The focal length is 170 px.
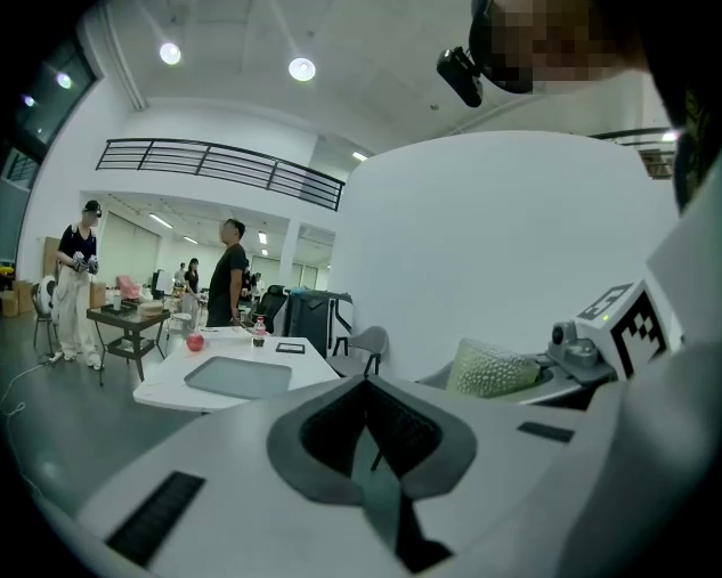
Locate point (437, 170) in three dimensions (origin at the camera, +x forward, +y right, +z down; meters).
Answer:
(1.348, 0.705, -1.108)

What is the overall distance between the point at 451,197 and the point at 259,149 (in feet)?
12.93

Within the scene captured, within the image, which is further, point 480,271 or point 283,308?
point 283,308

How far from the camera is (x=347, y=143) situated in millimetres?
3617

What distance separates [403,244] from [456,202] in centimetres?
62.6

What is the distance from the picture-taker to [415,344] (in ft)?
4.37

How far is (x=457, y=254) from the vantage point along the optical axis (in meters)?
1.12

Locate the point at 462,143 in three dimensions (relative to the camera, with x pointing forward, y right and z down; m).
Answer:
(1.103, 0.871, -1.271)

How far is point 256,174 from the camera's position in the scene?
279.7 cm

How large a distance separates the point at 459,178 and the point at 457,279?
84.1cm

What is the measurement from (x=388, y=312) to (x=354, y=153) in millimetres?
5209

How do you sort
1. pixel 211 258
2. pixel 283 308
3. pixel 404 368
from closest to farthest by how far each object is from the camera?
1. pixel 404 368
2. pixel 283 308
3. pixel 211 258

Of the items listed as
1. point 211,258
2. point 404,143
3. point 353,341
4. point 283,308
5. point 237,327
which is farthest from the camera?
point 211,258

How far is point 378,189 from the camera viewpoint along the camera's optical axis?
2.21 m

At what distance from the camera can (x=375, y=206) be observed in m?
2.19

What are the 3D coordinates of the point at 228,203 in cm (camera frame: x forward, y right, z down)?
(250.8, -239.0, -155.6)

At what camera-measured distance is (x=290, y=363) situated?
71.3 cm

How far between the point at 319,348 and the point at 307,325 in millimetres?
286

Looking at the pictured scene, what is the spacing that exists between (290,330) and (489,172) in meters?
2.38

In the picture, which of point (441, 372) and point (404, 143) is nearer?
point (441, 372)

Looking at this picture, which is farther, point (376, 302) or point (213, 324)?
point (376, 302)

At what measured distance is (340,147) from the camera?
13.921ft

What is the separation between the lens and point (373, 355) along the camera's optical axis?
4.443 feet
